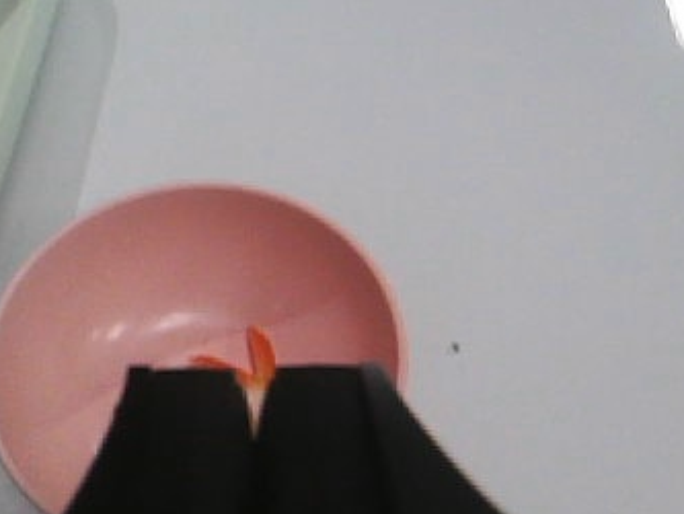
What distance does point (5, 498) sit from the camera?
0.355m

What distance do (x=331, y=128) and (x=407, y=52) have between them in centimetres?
6.3

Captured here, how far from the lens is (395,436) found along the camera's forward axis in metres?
0.100

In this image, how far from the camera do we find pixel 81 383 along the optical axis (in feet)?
1.181

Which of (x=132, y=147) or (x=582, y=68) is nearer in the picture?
(x=132, y=147)

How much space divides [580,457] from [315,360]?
0.323ft

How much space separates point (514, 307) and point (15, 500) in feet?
0.661

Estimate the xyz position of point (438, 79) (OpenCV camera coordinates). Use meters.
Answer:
(0.046, -0.084, 0.482)

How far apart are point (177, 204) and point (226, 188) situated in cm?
1.9

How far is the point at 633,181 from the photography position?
1.481ft

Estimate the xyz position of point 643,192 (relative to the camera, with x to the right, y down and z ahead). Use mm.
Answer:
(128, -28, 449)

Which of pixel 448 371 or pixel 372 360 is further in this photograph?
pixel 448 371

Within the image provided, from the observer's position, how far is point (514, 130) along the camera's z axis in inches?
18.32

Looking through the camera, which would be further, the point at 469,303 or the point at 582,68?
the point at 582,68

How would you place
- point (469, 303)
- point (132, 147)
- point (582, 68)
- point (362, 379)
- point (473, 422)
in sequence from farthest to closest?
point (582, 68) → point (132, 147) → point (469, 303) → point (473, 422) → point (362, 379)

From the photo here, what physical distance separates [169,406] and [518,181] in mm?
360

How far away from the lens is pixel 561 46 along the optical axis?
49.9 cm

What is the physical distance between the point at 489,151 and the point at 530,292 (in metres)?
0.074

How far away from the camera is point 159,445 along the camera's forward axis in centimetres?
9.6

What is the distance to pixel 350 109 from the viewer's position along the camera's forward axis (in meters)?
0.468

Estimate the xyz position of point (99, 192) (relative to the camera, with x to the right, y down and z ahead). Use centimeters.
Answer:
(-10.6, -2.8, 43.3)

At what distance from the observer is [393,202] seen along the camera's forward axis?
0.438 meters

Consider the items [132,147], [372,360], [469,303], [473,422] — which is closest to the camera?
[372,360]
